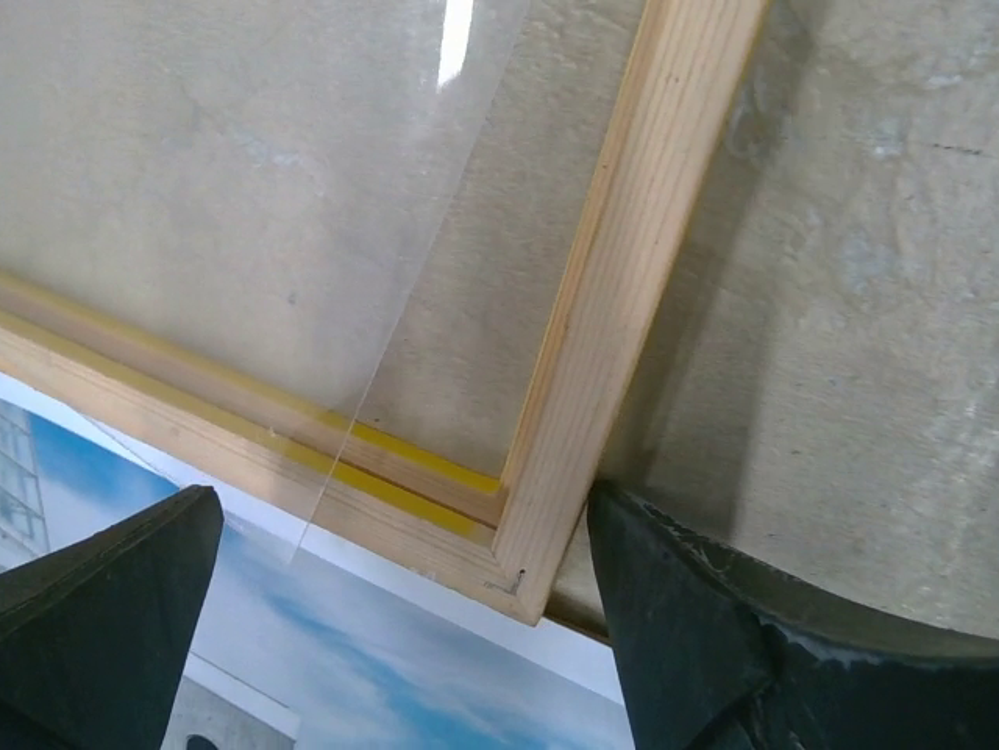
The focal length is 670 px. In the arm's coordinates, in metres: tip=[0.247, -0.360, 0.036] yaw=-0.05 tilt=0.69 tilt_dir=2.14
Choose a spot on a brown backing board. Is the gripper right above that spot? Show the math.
Brown backing board: at (693, 38)
Where the gripper would land: (432, 471)
Error right in the image ≈ 0.052 m
Error up in the image ≈ 0.088 m
Image right, in the arm's axes = (cos(yaw), sin(yaw)) = (cos(-0.05), sin(-0.05)) = (0.999, -0.050)
Image up, in the arm's axes = (-sin(yaw), cos(yaw)) = (0.050, 0.999)
Move = error right · image right + error up · image up = 0.052 · (0.999, -0.050) + 0.088 · (0.050, 0.999) = (0.056, 0.085) m
Target = tip + move = (0.247, -0.360) + (0.056, 0.085) = (0.303, -0.275) m
Distance to move = √(0.056² + 0.085²) = 0.102 m
Lined up (within 0.02 m)? 0.102 ≥ 0.02, so no
